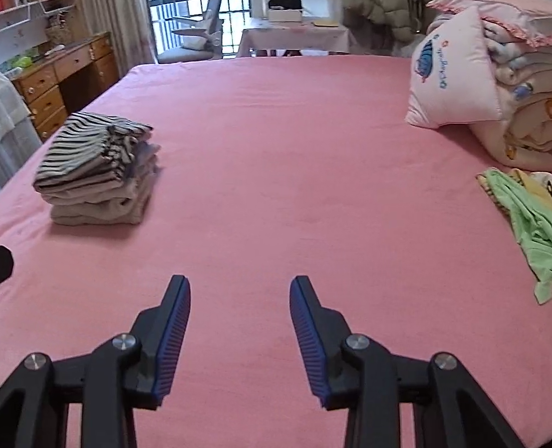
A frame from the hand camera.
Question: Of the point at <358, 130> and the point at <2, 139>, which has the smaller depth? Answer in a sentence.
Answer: It's the point at <358, 130>.

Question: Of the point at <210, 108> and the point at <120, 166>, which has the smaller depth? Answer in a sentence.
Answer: It's the point at <120, 166>.

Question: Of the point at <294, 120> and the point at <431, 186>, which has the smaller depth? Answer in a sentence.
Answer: It's the point at <431, 186>.

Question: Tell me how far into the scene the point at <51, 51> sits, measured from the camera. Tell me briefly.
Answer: 1.599m from the camera.

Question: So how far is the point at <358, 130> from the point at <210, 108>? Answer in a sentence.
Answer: That's roughly 0.486m.

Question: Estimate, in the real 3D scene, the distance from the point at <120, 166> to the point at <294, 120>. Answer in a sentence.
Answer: It comes to 0.530m.

